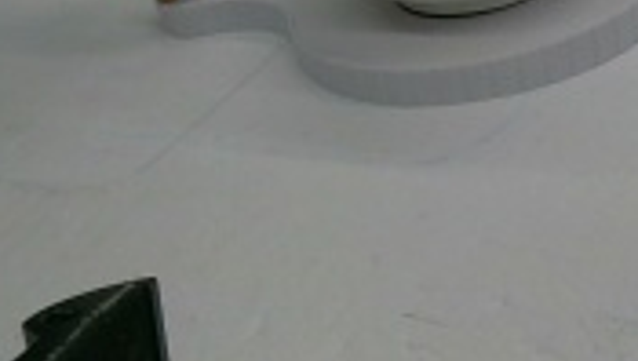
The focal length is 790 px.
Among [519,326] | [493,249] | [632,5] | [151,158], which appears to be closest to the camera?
[519,326]

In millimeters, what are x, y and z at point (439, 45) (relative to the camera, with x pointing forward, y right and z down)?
(304, 46, -51)

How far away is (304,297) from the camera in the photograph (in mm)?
233

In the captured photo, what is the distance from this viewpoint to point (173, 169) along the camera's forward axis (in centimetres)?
31.5

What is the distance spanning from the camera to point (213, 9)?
1.333ft

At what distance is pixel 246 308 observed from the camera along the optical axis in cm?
23.7

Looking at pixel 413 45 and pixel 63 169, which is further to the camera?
pixel 63 169

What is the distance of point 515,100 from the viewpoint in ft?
0.934

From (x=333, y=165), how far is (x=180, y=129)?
82 millimetres

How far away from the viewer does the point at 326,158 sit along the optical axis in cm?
29.0

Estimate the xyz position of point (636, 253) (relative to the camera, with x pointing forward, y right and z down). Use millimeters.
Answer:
(206, 87, 19)

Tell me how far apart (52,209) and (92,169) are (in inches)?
0.96

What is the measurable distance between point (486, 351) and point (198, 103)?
199mm

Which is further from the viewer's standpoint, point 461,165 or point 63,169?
point 63,169

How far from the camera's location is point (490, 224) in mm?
234

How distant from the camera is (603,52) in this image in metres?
0.286

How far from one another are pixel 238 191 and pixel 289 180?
1.9 cm

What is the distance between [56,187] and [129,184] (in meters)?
0.032

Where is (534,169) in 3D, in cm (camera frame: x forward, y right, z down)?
(24.9, 6.9, -0.4)

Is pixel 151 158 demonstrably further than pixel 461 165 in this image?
Yes

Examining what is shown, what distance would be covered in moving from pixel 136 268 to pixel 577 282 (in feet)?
0.469

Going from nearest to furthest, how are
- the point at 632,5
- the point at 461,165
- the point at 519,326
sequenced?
the point at 519,326 < the point at 461,165 < the point at 632,5

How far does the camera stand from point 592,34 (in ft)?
0.929
